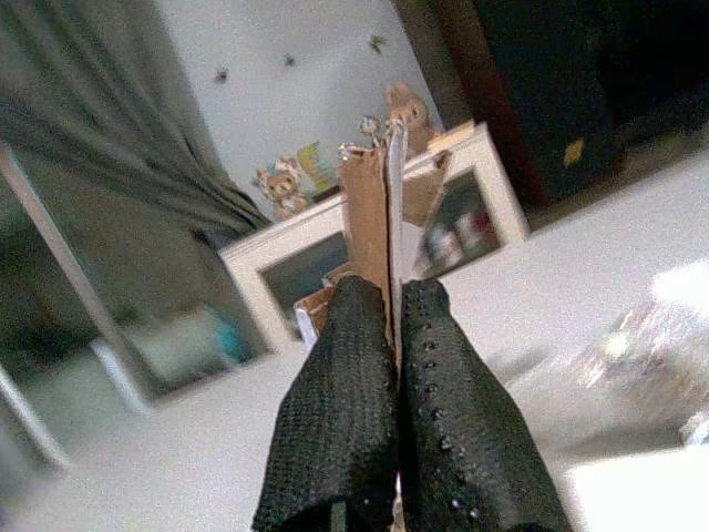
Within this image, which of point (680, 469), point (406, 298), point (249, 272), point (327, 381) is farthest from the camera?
point (249, 272)

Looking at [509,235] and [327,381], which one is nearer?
[327,381]

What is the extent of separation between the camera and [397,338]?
8.5 centimetres

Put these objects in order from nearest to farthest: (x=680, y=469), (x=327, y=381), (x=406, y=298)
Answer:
1. (x=327, y=381)
2. (x=406, y=298)
3. (x=680, y=469)

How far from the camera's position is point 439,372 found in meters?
0.07

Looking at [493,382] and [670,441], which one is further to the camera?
[670,441]

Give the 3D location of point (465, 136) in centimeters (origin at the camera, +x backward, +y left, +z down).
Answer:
(-104.6, -26.2, -28.8)

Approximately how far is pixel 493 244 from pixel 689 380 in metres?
0.93

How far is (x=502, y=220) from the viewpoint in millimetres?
1079

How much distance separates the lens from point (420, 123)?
50.32 inches

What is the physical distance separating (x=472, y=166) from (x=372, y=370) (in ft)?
3.46

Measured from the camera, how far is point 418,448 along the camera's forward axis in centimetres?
6.2

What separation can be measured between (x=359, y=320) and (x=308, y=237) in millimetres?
1003

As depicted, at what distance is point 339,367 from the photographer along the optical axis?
67 mm

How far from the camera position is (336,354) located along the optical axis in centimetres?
7.0

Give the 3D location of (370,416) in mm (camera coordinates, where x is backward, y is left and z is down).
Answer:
(-60, -2, 21)

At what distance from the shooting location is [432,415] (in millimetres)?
62

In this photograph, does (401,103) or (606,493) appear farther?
(401,103)

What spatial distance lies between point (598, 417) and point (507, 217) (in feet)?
2.89

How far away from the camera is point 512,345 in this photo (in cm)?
43.2

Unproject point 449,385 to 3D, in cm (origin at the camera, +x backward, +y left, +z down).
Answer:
(-6.5, -1.4, 1.8)

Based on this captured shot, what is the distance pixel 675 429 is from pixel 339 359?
9.50 inches
